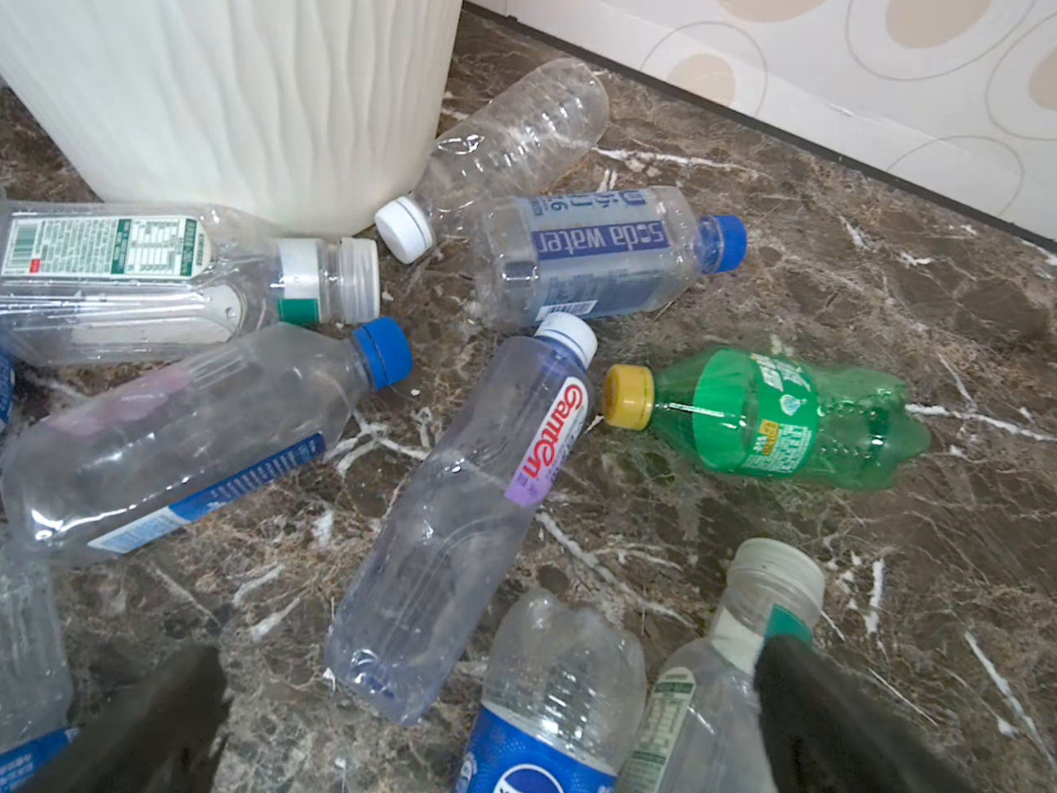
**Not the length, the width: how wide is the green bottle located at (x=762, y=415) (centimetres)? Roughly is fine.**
To fit around the green bottle located at (x=762, y=415), the fingers should spread 6 centimetres.

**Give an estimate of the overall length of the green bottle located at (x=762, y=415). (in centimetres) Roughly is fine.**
The actual length of the green bottle located at (x=762, y=415) is close to 16 centimetres.

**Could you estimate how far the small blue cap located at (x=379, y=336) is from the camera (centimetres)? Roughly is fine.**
Measured from the camera, the small blue cap located at (x=379, y=336) is 26 centimetres away.

